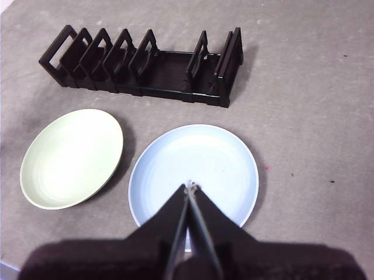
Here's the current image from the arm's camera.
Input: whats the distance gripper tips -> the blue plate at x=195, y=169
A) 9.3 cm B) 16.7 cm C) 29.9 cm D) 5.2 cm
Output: C
